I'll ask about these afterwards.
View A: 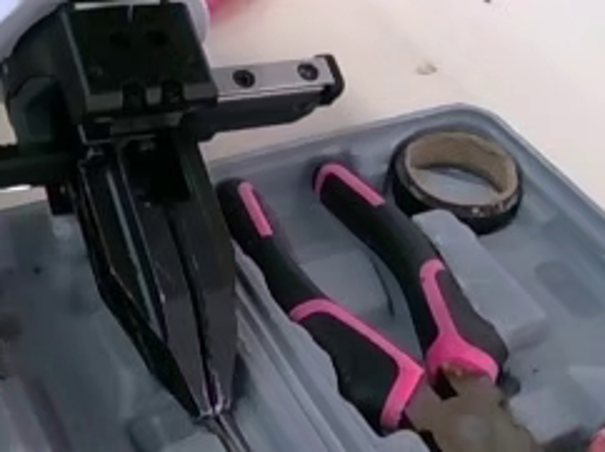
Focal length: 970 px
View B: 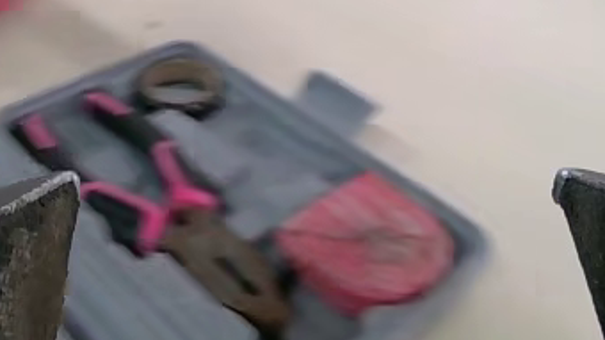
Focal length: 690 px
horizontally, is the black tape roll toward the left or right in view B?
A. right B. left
B

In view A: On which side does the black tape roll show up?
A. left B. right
B

